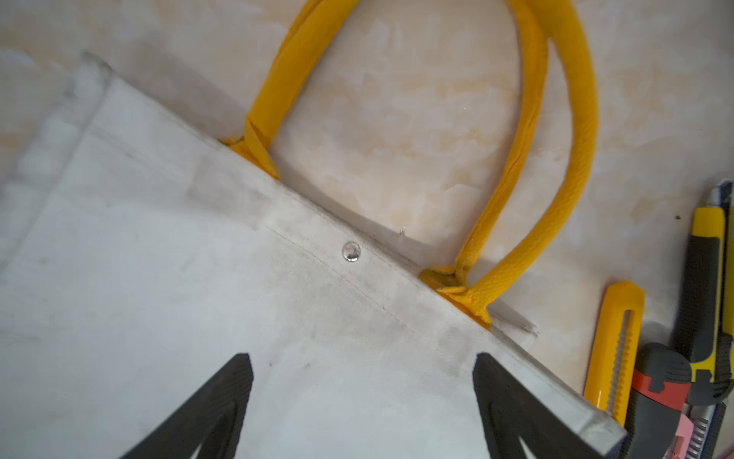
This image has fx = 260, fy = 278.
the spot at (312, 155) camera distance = 15.8 cm
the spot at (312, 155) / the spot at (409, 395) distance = 14.2 cm
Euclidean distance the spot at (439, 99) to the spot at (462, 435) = 18.4 cm
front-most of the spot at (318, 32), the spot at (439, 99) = the spot at (318, 32)
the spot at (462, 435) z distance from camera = 14.3 cm
